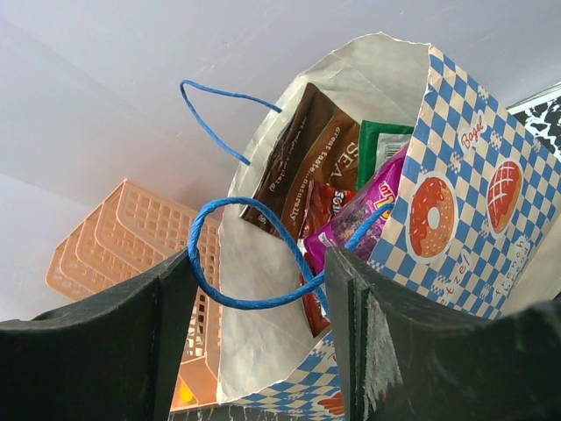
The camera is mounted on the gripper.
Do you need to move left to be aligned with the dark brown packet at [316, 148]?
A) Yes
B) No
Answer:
B
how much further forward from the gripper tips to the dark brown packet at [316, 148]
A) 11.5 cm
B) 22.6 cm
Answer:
B
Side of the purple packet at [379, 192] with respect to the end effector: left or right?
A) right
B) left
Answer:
A
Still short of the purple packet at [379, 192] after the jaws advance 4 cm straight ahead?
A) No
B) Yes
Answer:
B
